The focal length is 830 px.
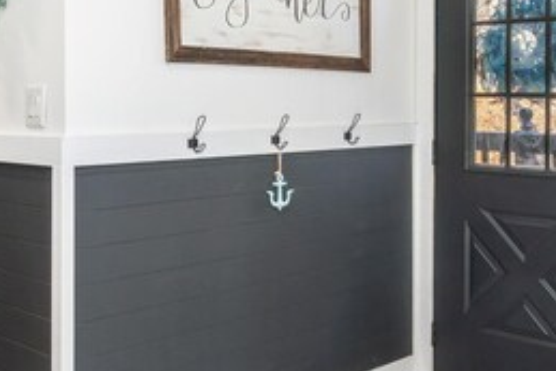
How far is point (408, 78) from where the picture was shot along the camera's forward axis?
11.4ft

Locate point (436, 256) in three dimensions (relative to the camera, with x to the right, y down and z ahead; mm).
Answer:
(676, 301, 3483)

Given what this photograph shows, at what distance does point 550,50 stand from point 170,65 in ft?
4.62

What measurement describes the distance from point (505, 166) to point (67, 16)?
67.8 inches

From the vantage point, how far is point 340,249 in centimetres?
325

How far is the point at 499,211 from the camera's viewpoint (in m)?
3.23

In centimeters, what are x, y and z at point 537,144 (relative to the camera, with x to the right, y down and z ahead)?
(100, -15, 308)

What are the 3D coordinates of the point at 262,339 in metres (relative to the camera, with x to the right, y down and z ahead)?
(-0.04, 0.54, 3.00)

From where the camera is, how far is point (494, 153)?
3.24 metres

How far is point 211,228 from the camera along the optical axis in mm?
2817

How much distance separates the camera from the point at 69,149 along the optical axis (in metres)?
2.45

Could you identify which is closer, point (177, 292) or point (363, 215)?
point (177, 292)

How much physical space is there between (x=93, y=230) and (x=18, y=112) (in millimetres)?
460

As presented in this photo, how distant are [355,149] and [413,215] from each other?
0.47m

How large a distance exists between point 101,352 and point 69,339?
0.11 meters

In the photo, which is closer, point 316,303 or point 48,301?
point 48,301

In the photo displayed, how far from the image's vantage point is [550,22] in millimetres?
3001

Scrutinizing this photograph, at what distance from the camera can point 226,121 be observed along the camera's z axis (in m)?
2.85

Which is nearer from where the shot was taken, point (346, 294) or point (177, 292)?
point (177, 292)

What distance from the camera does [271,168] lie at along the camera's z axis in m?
2.96

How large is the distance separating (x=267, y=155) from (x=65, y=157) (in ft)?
2.45
